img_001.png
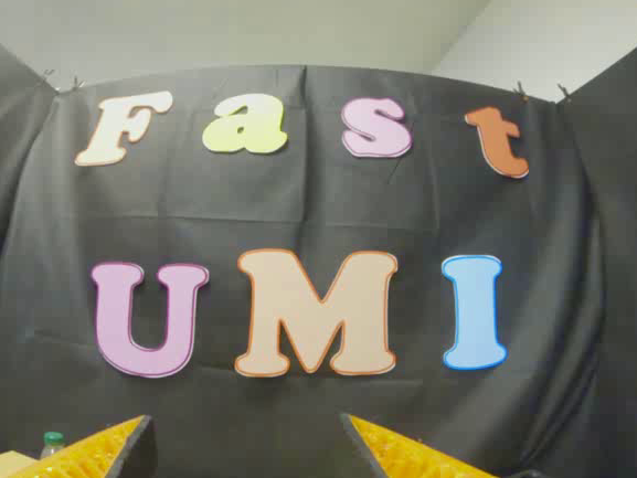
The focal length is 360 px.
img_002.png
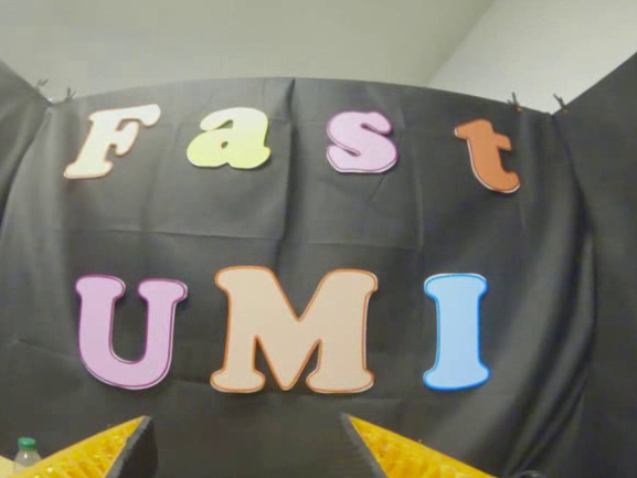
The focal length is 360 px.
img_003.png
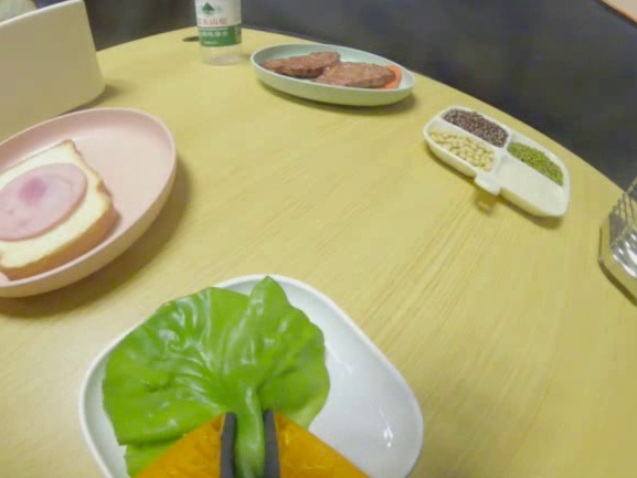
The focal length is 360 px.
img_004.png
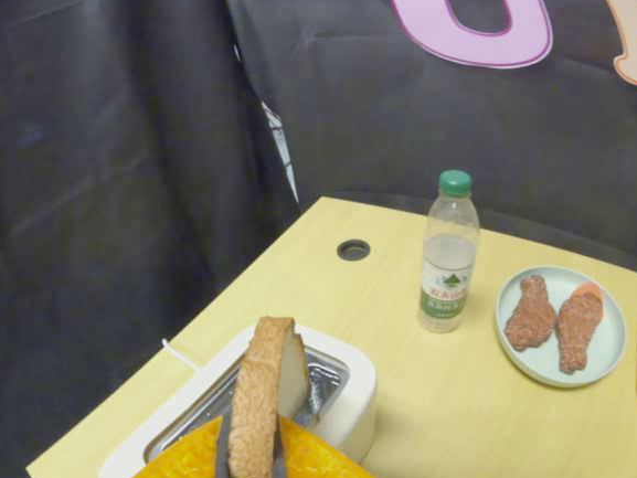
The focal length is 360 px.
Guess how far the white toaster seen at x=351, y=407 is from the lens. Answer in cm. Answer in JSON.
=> {"estimate_cm": 20.6}
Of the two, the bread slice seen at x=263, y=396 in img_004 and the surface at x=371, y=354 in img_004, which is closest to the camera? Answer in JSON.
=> {"estimate": "bread slice seen at x=263, y=396 in img_004"}
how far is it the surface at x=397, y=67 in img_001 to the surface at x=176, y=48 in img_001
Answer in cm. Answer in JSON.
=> {"estimate_cm": 129.0}
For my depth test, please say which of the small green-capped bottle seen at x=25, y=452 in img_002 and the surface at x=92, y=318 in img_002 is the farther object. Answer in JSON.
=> {"estimate": "surface at x=92, y=318 in img_002"}
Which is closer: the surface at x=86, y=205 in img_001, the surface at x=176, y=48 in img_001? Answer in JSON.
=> {"estimate": "surface at x=86, y=205 in img_001"}
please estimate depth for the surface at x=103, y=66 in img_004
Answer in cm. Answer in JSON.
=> {"estimate_cm": 45.0}
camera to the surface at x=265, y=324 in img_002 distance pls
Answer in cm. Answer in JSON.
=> {"estimate_cm": 69.9}
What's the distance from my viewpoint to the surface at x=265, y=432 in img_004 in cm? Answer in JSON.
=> {"estimate_cm": 10.0}
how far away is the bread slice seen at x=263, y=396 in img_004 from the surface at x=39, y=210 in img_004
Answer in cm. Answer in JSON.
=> {"estimate_cm": 54.3}
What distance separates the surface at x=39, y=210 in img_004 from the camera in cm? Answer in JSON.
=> {"estimate_cm": 44.3}
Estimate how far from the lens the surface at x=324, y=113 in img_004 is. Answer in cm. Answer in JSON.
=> {"estimate_cm": 66.8}
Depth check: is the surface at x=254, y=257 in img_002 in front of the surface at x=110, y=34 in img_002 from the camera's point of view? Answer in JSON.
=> {"estimate": true}
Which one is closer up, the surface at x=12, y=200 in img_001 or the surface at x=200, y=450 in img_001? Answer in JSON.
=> {"estimate": "surface at x=200, y=450 in img_001"}
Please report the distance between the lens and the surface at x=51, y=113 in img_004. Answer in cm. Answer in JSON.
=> {"estimate_cm": 41.7}
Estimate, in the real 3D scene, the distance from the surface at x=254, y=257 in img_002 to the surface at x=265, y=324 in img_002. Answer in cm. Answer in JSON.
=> {"estimate_cm": 15.9}
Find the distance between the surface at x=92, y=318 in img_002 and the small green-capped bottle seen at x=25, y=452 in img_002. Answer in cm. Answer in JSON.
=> {"estimate_cm": 40.8}
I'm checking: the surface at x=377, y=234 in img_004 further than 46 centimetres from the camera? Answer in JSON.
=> {"estimate": true}
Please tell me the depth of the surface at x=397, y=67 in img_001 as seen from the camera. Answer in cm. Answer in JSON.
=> {"estimate_cm": 193.6}
